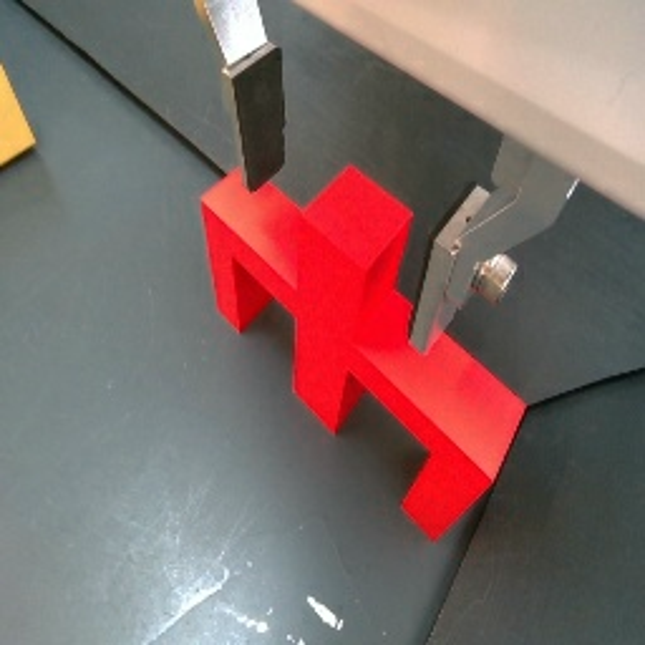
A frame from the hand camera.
Q1. Which is more close to camera, point (429, 353) or point (44, 353)?
A1. point (429, 353)

Q2. From the camera, how far is point (452, 303)? Use mm.
A2. ~127 millimeters

Q3. I want to know how far point (220, 416) is from the camera. Use mm.
A3. ~212 millimeters

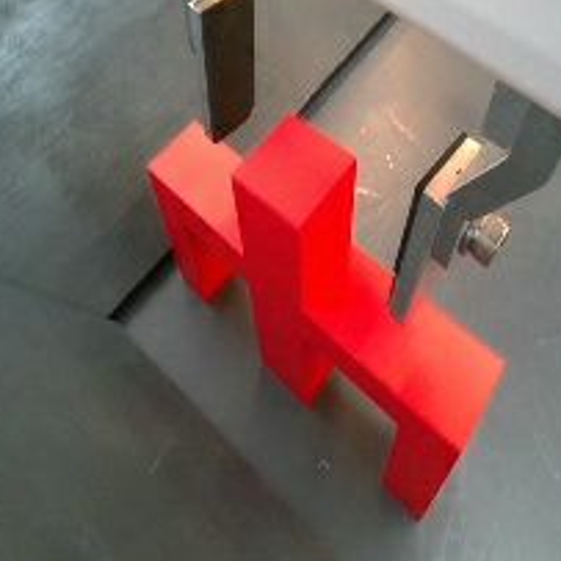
Q4. Which is more close to camera, point (134, 250) or point (540, 413)?
A4. point (540, 413)

Q5. From the camera, how far is point (471, 526)? Use mm.
A5. ~183 millimeters

Q6. I want to know how far point (291, 239) is from the camera. Use mm.
A6. ~137 millimeters

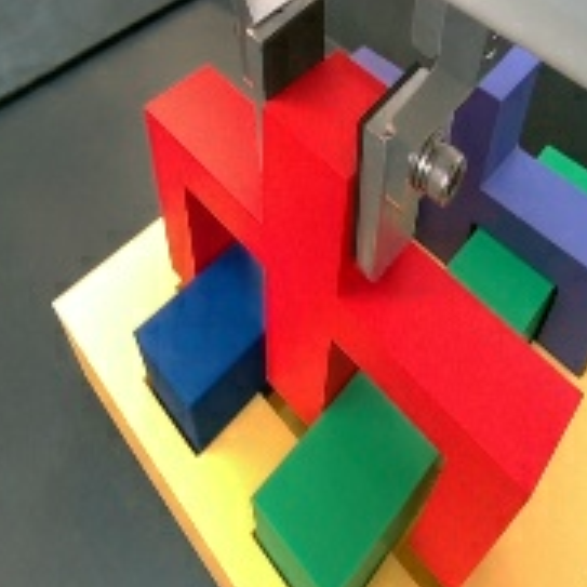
Q7. Which is more close to camera, point (410, 306) or point (407, 510)?
A7. point (410, 306)

Q8. From the camera, how far is point (507, 95)? Use mm.
A8. ~194 millimeters

Q9. I want to know how far point (556, 510) is from the camera. Use mm.
A9. ~189 millimeters

